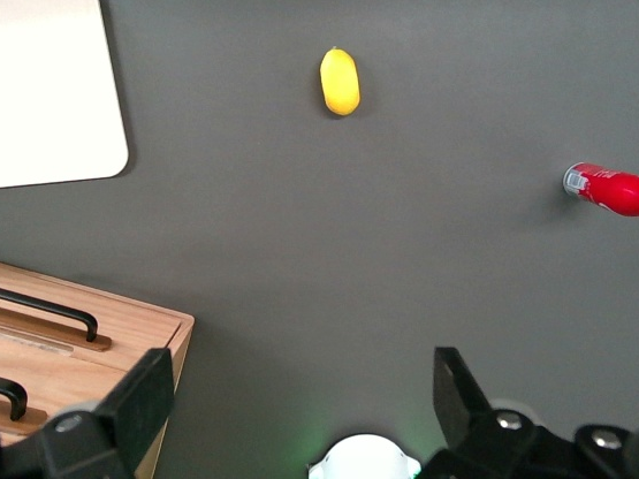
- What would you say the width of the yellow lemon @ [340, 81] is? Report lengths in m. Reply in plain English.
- To fit around the yellow lemon @ [340, 81], the fingers should spread 0.051m.
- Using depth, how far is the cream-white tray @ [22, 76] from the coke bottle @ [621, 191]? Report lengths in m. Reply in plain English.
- The distance from the cream-white tray @ [22, 76] to the coke bottle @ [621, 191] is 0.766m.
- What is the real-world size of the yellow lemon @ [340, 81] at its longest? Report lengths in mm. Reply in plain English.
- From one end to the other, the yellow lemon @ [340, 81] is roughly 86mm.
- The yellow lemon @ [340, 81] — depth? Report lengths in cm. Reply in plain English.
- Relative to the camera, the yellow lemon @ [340, 81] sits at a depth of 55.2cm.
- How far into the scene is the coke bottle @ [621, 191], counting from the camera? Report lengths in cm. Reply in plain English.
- Along the camera's viewing axis, the coke bottle @ [621, 191] is 52.0cm out.
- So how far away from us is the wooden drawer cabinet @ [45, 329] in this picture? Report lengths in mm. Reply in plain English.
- The distance between the lens and the wooden drawer cabinet @ [45, 329] is 528mm.
